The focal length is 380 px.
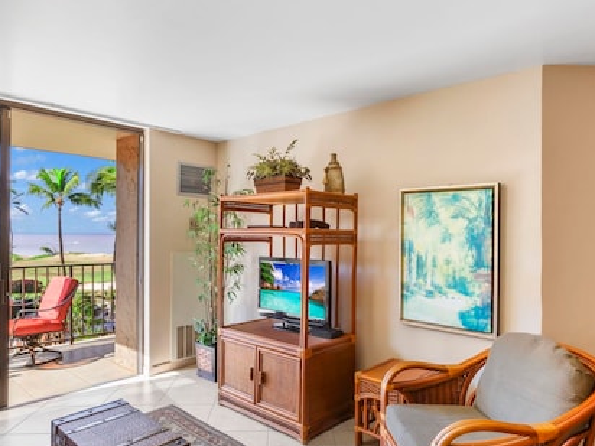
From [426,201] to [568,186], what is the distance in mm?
832

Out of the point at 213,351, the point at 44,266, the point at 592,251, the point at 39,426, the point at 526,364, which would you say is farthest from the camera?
the point at 44,266

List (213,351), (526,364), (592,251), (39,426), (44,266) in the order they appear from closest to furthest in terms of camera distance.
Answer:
(526,364) < (592,251) < (39,426) < (213,351) < (44,266)

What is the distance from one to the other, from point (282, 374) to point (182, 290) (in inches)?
69.2

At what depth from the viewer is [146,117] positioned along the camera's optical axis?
353cm

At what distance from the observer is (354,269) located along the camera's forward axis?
3.07m

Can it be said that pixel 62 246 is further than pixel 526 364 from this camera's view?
Yes

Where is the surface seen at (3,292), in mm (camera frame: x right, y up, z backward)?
(-2310, -550, -3004)

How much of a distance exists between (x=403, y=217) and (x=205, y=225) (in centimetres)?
210

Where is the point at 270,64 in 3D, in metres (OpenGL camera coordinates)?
(-0.16, 0.98, -2.40)

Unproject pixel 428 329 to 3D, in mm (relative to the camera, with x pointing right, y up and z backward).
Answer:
(944, -774, -2717)

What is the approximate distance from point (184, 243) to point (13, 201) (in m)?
1.52

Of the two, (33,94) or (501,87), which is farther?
(33,94)

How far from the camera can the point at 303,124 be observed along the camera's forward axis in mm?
3595

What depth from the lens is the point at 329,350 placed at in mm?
2807

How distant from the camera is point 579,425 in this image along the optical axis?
5.20 feet

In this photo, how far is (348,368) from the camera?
2.95m

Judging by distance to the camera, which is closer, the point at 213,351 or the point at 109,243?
the point at 213,351

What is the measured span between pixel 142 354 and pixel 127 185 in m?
1.76

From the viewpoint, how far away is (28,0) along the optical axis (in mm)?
1754

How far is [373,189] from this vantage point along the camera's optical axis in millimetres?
3091

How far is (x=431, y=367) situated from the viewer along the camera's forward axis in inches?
88.4

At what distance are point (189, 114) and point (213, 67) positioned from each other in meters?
1.05
